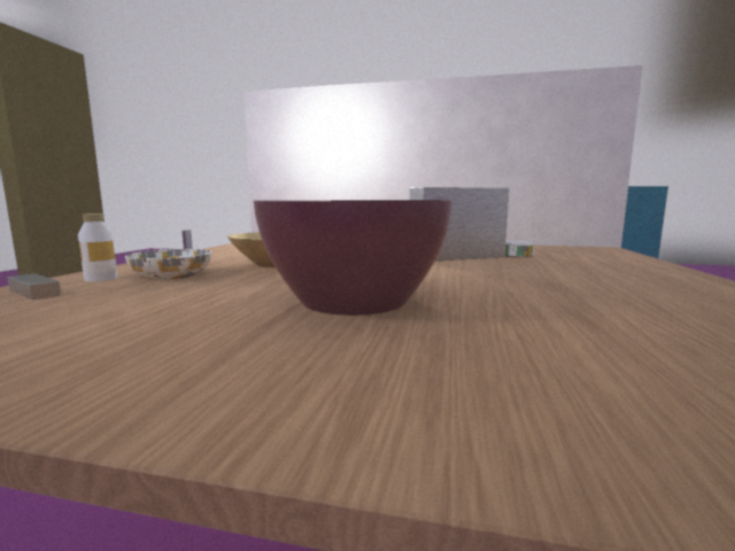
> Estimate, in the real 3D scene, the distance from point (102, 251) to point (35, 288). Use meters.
0.14 meters
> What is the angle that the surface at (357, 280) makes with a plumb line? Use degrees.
28 degrees
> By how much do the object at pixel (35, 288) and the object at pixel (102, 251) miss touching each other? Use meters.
0.07 meters
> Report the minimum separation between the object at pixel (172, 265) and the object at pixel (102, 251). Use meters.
0.02 meters
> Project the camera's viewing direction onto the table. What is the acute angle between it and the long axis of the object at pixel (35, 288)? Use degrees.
55 degrees
